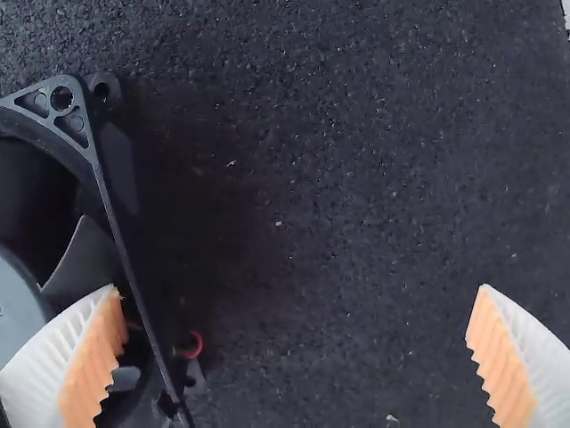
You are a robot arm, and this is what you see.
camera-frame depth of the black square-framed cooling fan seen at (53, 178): 9.3 centimetres.
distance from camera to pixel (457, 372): 14.6 centimetres.
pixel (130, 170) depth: 10.3 centimetres.
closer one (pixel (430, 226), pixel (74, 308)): Pixel (74, 308).
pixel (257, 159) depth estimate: 11.9 centimetres.
